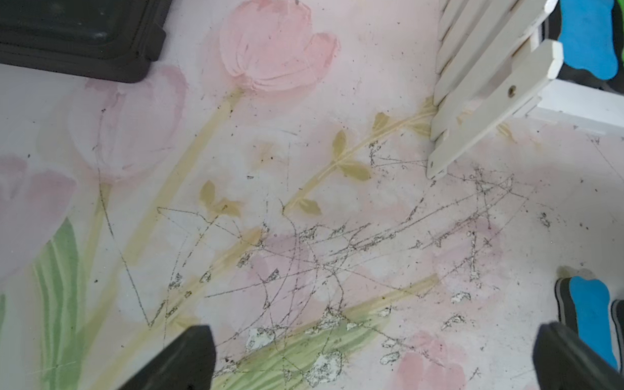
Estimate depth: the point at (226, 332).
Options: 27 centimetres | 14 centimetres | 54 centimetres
27 centimetres
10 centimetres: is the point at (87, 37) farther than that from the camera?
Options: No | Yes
Yes
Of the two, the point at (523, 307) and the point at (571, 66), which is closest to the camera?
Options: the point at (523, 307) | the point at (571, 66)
the point at (571, 66)
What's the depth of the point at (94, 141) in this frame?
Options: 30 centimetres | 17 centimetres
30 centimetres
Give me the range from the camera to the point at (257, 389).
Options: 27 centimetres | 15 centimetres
27 centimetres
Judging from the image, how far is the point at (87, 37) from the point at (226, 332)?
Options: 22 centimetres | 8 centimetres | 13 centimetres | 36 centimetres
22 centimetres
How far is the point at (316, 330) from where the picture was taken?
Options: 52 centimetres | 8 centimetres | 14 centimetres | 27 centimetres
27 centimetres
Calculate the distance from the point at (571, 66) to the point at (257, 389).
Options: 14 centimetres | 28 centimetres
28 centimetres
